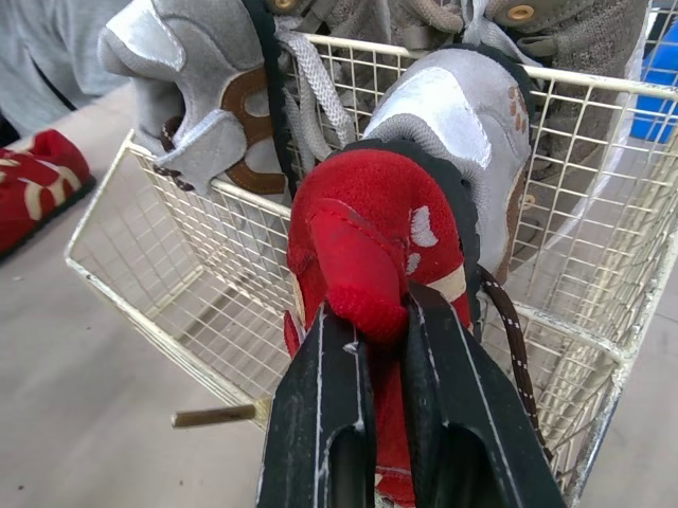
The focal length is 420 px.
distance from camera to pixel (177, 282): 321 mm.
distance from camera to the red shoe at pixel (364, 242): 81 mm.
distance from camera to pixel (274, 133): 207 mm.
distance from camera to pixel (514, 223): 152 mm.
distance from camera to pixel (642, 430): 214 mm.
